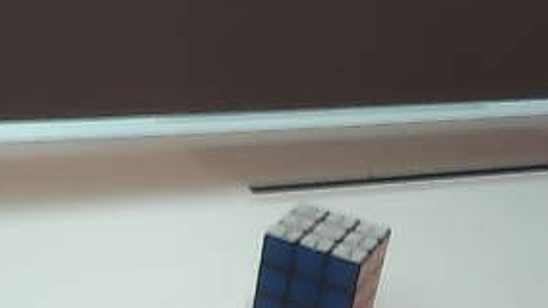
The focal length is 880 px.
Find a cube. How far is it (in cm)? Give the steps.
Pixel: (322, 258)
Edges: (260, 260), (376, 290)
Size in the image = √((376 - 260)² + (290 - 260)²) = 120 px
True size ≈ 7.0 cm
Depth = focal length · true size / size in the image = 880 · 7.0 / 120 = 51.3 cm
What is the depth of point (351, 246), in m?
0.486
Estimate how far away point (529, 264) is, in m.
0.622
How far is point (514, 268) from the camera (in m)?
0.613
